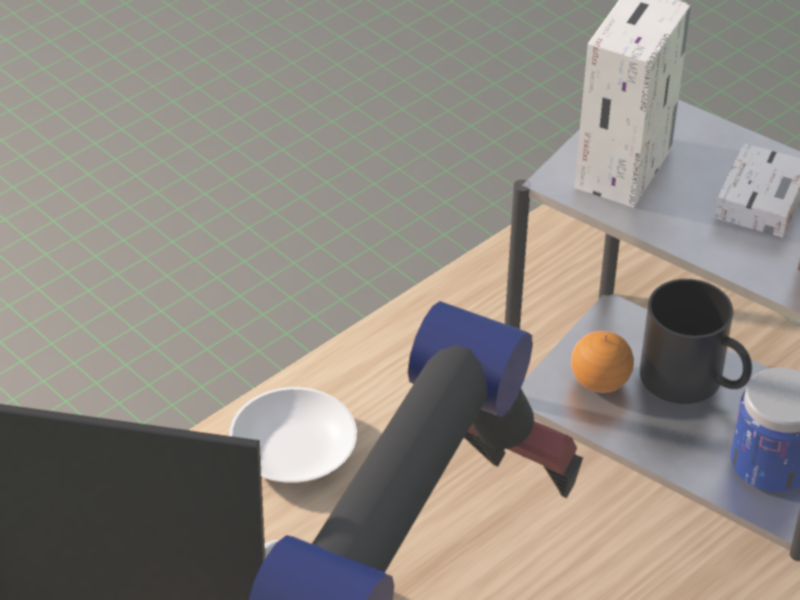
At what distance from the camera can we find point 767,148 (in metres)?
2.042

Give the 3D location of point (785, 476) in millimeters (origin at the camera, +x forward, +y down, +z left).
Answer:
(2093, 174, -381)

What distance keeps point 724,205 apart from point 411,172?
59.25 inches

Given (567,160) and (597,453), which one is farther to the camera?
(597,453)

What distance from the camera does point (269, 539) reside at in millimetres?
2078

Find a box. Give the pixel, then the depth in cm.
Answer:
(760, 191), 195.7 cm

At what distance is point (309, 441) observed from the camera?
85.25 inches

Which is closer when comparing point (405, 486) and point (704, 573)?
point (405, 486)

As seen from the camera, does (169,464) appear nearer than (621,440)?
Yes

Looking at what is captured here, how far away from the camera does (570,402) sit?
7.217ft

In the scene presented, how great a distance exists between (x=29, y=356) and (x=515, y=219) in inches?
50.72

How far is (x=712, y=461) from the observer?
7.033ft

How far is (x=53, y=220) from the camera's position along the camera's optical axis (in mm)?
3332

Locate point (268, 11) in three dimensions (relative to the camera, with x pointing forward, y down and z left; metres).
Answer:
(3.733, -0.509, 0.232)

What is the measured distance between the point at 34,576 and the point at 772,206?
2.446 ft

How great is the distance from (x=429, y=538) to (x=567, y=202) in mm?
364

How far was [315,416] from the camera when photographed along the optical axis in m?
2.184

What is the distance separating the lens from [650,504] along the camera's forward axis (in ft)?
6.944
